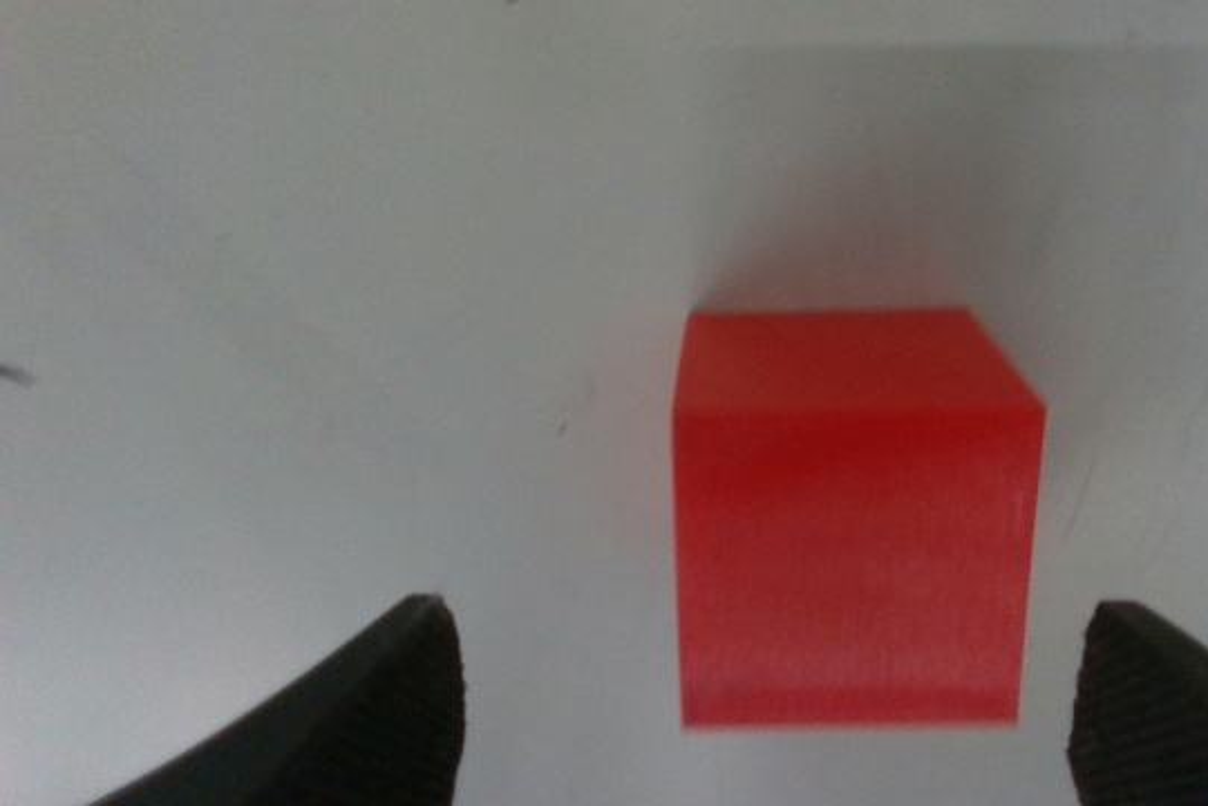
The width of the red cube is 46 mm.
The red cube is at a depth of 129 mm.
